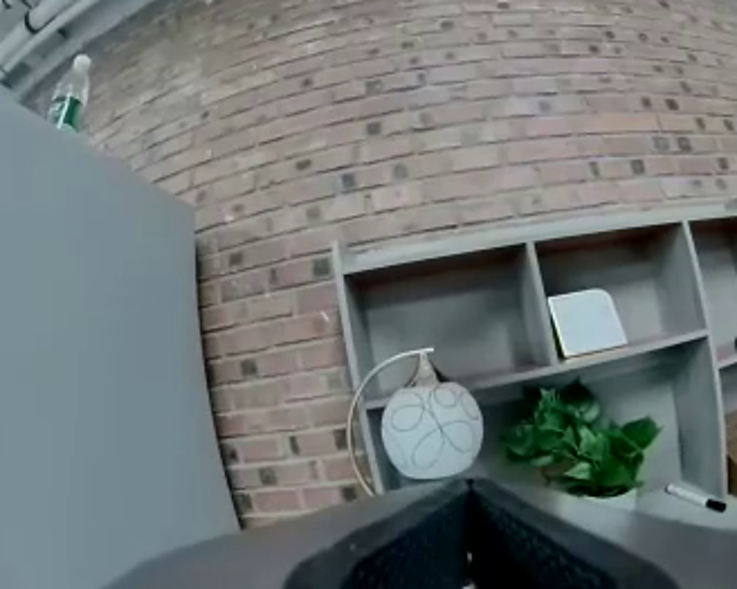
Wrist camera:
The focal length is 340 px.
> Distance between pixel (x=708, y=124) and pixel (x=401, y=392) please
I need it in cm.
102.8 centimetres.
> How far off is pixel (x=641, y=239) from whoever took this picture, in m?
0.531 metres.
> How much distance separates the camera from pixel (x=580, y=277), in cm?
58.9 centimetres.
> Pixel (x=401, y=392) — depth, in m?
0.426 metres.
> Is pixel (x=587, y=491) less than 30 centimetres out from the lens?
No.
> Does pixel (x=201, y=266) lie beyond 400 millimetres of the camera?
Yes.
